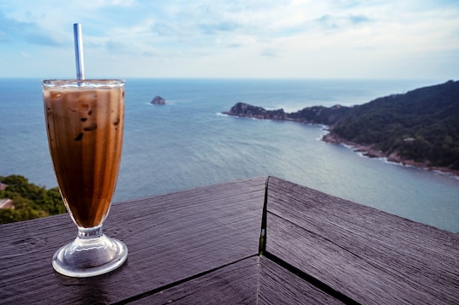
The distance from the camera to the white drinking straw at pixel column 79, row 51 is 37.1cm.
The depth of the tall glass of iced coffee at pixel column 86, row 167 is 35.4cm.
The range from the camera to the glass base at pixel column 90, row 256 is 33.2cm.
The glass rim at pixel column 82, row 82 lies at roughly 33.2cm from the camera.
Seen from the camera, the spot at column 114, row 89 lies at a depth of 35.0cm.
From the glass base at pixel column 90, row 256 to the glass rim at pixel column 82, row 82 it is 15.9cm.
